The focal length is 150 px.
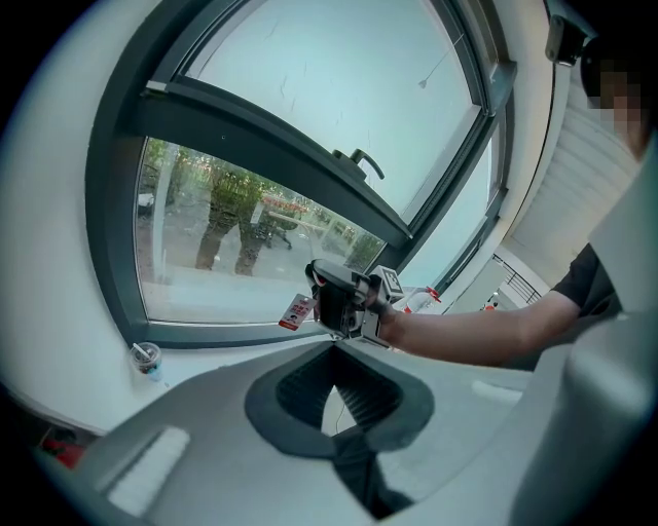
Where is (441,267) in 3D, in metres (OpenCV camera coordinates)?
(1.279, 0.066, 1.573)

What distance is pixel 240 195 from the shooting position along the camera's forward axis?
1.126ft

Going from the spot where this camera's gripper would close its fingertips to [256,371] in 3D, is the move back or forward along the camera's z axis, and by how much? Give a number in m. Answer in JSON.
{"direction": "back", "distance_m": 0.048}

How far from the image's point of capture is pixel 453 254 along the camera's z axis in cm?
157.2

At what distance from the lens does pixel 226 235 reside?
0.385 meters

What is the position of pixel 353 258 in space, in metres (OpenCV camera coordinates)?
(0.104, -0.017, 0.721)

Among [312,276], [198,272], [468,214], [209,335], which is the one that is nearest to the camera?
[312,276]

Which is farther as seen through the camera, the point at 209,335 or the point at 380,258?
the point at 380,258

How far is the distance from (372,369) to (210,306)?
2.087ft

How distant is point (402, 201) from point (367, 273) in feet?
1.281

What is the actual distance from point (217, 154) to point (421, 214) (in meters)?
0.701

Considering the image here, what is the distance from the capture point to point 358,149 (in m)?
0.347

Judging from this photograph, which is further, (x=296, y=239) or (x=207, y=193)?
(x=296, y=239)

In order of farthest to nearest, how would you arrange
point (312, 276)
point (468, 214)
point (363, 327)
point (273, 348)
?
1. point (468, 214)
2. point (273, 348)
3. point (312, 276)
4. point (363, 327)

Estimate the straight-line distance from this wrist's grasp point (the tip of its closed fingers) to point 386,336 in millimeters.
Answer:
191

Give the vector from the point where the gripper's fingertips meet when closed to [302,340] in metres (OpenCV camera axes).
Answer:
(-0.151, 0.346, 0.619)

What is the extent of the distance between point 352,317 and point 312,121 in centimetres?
41.6

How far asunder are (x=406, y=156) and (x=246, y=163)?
19.94 inches

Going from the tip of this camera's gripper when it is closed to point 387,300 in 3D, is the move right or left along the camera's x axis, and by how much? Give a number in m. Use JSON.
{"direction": "right", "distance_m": 0.092}

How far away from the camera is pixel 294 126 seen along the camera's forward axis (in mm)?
260

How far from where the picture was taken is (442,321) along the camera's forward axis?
224 mm

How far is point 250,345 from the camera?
1.824ft

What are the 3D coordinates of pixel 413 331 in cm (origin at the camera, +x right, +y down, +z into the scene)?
(14.4, 12.1, 23.8)

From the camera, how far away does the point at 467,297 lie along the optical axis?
2.108 m

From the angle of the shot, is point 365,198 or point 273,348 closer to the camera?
point 365,198

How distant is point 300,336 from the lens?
71.6 centimetres

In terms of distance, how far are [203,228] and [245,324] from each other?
1.412 feet
